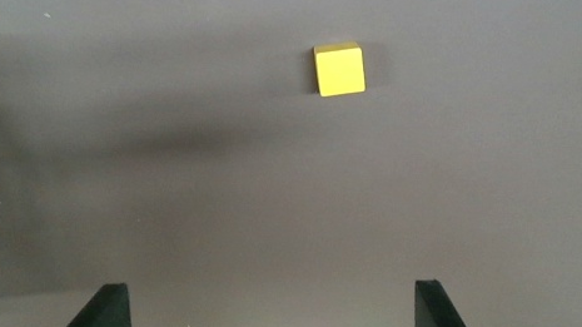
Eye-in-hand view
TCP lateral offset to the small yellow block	5.3 cm right
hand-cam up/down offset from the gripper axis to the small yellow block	7.3 cm up
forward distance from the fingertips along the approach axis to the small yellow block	38.7 cm
